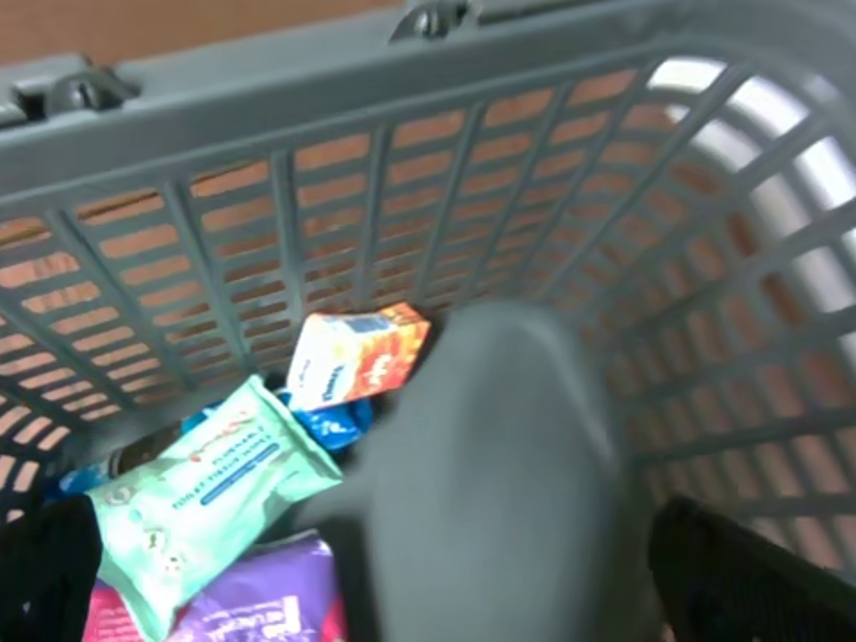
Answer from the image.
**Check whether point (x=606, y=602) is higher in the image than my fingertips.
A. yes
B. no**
B. no

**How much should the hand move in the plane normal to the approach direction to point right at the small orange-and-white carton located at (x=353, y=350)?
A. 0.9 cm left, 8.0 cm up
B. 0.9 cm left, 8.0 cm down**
B. 0.9 cm left, 8.0 cm down

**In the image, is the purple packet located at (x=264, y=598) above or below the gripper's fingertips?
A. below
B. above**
A. below

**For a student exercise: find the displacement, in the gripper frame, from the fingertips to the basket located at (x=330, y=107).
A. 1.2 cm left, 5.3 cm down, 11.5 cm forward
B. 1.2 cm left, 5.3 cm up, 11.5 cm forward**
B. 1.2 cm left, 5.3 cm up, 11.5 cm forward

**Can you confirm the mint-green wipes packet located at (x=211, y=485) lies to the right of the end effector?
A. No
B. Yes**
A. No

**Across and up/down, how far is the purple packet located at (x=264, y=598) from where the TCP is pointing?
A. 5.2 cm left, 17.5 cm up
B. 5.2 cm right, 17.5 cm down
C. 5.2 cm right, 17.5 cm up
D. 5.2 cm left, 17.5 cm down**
D. 5.2 cm left, 17.5 cm down

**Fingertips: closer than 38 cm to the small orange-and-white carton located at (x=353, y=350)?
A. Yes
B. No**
A. Yes

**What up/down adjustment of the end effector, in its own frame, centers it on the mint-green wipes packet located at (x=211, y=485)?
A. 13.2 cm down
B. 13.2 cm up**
A. 13.2 cm down

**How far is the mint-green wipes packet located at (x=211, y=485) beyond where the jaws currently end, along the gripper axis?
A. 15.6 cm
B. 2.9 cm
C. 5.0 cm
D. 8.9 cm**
A. 15.6 cm

